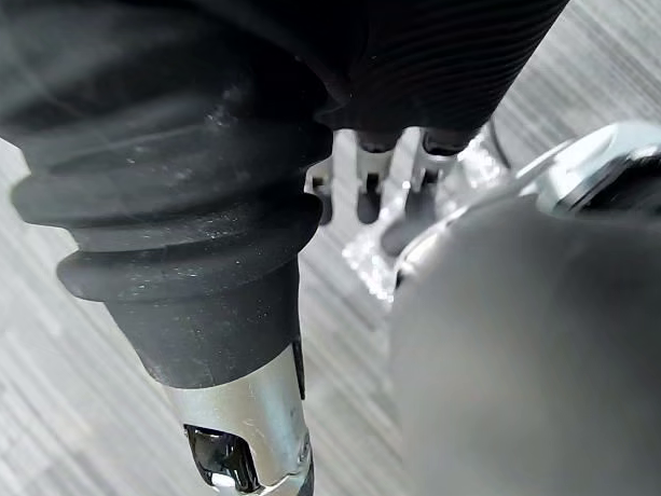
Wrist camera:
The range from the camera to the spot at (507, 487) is 12.0 cm.
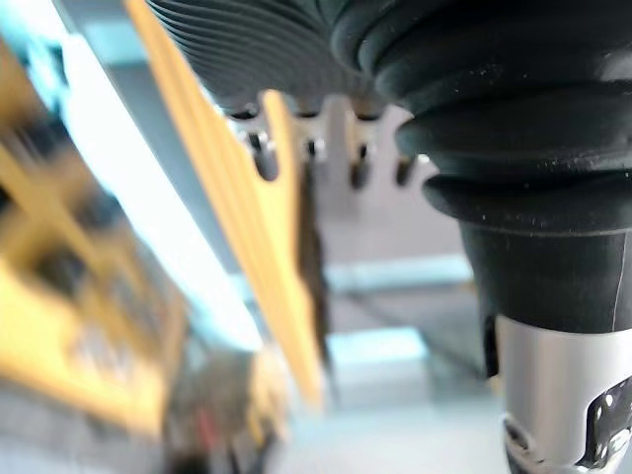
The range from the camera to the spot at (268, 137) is 15.9 cm.
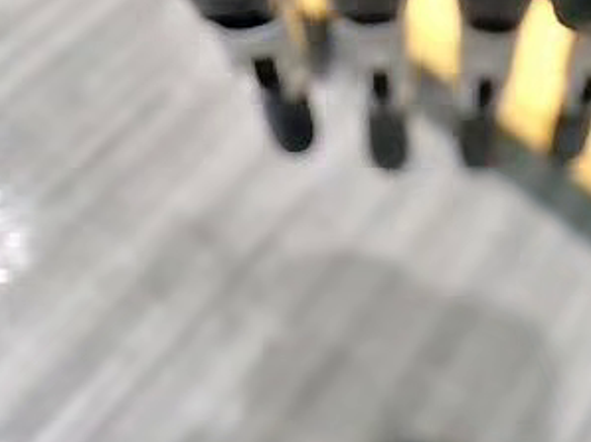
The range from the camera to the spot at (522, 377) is 53.7 cm.
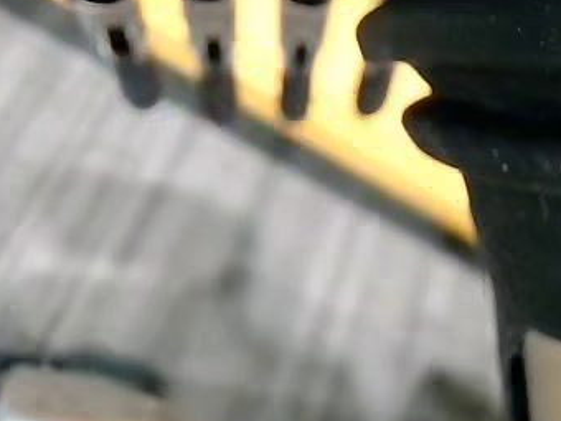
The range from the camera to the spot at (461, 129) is 7.2 cm.
